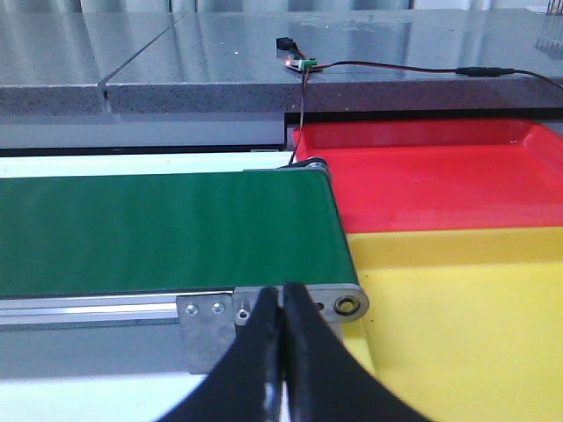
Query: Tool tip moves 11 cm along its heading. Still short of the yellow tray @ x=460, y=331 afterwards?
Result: yes
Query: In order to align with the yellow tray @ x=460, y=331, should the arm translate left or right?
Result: right
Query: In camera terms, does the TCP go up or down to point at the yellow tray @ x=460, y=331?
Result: down
